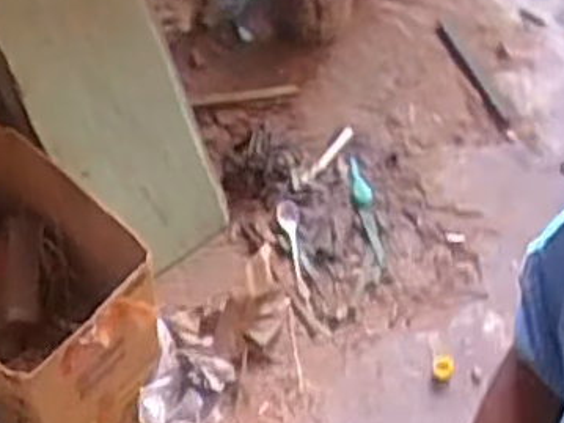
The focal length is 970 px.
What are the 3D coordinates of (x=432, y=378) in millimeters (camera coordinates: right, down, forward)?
(249, 278, 1656)

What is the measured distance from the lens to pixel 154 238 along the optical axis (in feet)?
5.661

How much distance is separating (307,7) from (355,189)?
1.419 feet

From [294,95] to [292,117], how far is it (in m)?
0.075

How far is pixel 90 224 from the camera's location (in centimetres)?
151.6

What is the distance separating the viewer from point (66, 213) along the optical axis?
149.5 centimetres

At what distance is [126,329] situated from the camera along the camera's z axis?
4.379 feet

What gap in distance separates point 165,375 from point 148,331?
196 millimetres

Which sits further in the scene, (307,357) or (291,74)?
(291,74)

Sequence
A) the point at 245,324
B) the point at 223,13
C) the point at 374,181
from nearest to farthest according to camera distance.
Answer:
the point at 245,324
the point at 374,181
the point at 223,13

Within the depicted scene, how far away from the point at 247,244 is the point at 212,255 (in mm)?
67

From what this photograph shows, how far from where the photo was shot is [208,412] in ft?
5.136

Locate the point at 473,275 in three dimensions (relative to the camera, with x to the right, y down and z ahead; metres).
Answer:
(0.337, 0.115, 1.774)

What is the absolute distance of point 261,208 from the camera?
1799mm

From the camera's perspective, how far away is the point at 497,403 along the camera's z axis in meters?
0.495

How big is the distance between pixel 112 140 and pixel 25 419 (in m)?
0.486

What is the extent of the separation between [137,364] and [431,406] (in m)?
0.490

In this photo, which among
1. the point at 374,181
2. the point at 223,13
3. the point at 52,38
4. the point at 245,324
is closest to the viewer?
the point at 52,38

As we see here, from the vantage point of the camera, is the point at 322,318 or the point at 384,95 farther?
the point at 384,95

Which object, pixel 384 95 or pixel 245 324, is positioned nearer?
pixel 245 324

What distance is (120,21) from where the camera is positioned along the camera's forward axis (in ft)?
5.039

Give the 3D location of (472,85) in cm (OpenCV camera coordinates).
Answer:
(39.0, -26.0, 208.1)

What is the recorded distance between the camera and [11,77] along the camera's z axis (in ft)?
4.773
